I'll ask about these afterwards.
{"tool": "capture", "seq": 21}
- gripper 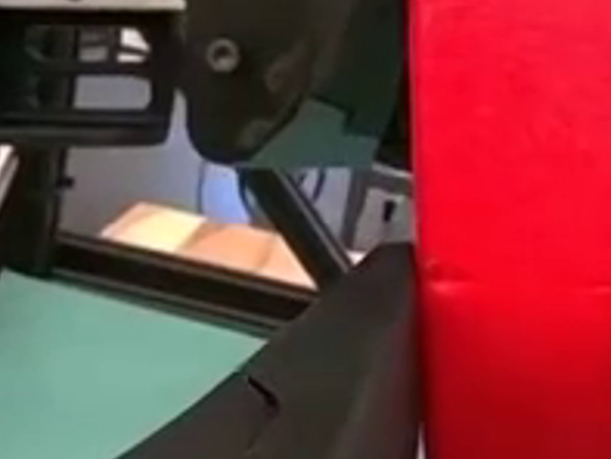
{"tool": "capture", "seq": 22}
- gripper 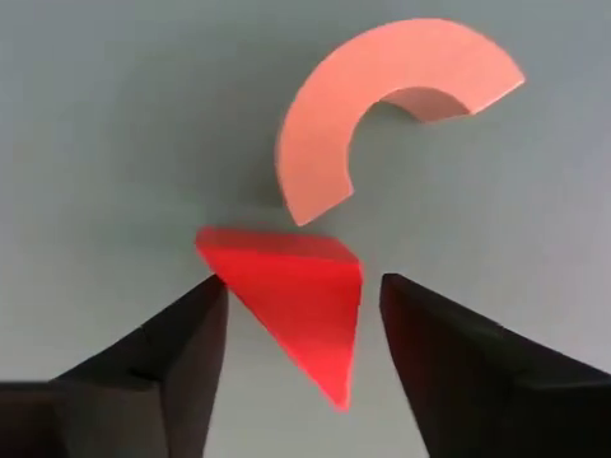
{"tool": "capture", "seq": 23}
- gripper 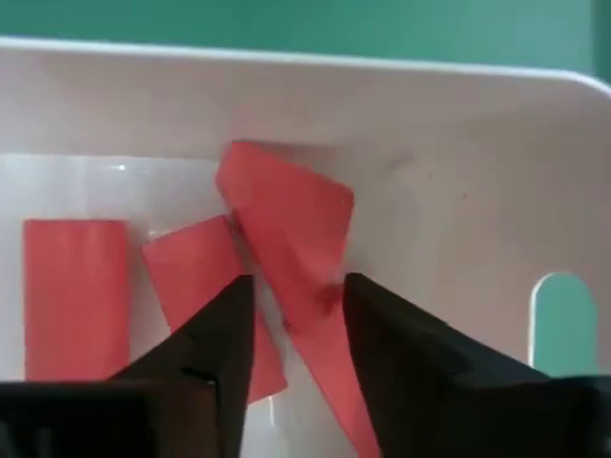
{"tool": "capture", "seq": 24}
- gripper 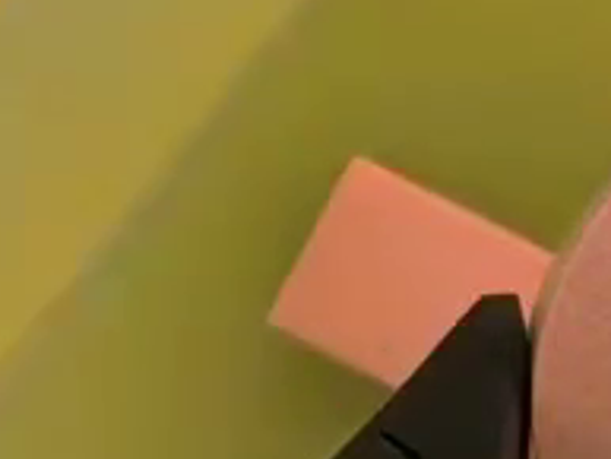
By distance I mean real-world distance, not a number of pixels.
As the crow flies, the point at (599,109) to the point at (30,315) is 105 millimeters.
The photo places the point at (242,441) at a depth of 182 millimeters.
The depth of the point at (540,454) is 85 millimeters.
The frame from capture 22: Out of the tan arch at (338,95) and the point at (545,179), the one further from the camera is the point at (545,179).
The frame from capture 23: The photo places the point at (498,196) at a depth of 122 millimeters.
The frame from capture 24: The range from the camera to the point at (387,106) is 181 millimeters.
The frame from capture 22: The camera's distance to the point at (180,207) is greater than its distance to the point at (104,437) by 76 millimeters.
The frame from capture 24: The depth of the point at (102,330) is 189 millimeters.
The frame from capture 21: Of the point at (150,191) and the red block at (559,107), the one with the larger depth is the point at (150,191).
